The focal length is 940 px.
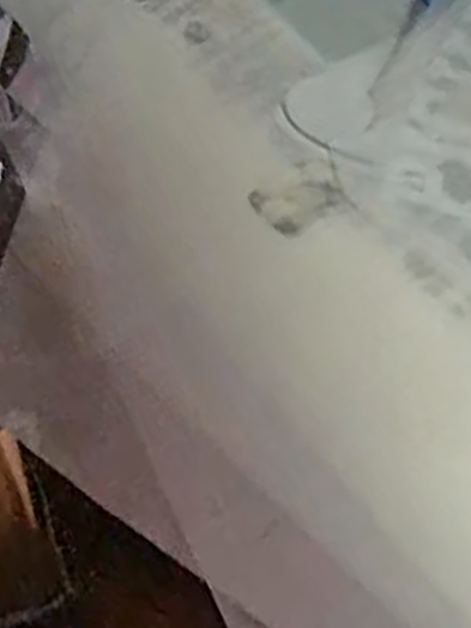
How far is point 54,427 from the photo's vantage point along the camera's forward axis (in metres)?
0.42

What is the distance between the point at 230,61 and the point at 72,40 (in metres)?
0.09

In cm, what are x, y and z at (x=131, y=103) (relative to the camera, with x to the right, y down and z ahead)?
(-5.0, -10.2, 44.4)

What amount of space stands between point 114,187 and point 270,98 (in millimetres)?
84

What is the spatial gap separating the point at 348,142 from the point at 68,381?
164 millimetres

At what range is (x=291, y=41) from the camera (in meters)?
0.45

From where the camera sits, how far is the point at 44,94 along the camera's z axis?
1.524ft

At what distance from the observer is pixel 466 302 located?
379mm

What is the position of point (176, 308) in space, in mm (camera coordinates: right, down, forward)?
(-25, -3, 403)

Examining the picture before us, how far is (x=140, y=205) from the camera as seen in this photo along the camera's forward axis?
1.404 feet

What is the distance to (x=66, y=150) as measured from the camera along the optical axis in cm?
44.8

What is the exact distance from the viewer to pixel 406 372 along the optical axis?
1.195ft

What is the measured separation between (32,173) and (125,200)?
55 millimetres

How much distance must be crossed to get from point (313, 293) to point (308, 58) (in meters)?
0.13

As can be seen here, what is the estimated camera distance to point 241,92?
0.44 metres

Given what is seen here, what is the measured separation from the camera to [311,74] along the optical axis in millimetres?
439

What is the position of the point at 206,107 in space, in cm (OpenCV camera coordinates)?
(-1.4, -9.8, 43.4)
